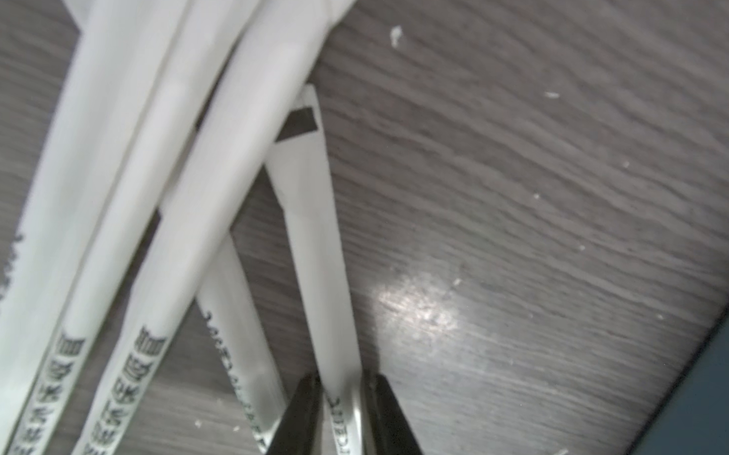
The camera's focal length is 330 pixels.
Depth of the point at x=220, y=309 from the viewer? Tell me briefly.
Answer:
Roughly 77 millimetres from the viewpoint.
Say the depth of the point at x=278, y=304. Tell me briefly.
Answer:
83 millimetres.
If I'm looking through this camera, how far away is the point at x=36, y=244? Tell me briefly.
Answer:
57 millimetres.
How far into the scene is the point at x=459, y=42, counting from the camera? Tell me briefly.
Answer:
67 millimetres from the camera.
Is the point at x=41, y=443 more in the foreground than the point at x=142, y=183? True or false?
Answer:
False
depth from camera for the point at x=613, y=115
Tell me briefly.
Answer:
Looks like 79 millimetres.
